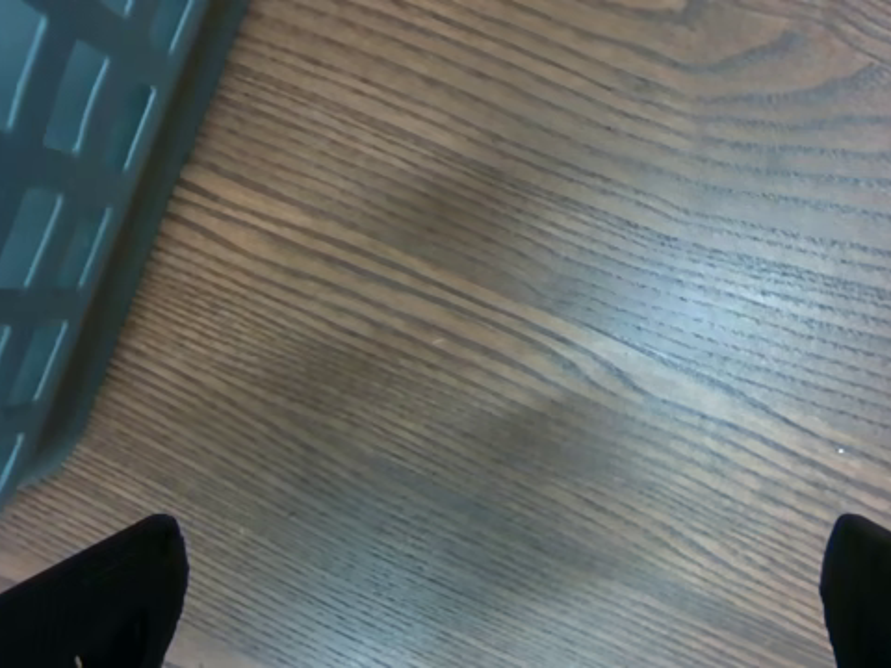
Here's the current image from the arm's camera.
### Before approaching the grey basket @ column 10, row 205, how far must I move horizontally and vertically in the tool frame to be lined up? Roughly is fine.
Left: 0.11 metres / up: 0.04 metres

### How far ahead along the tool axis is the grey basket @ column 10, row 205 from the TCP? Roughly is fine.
About 0.06 metres

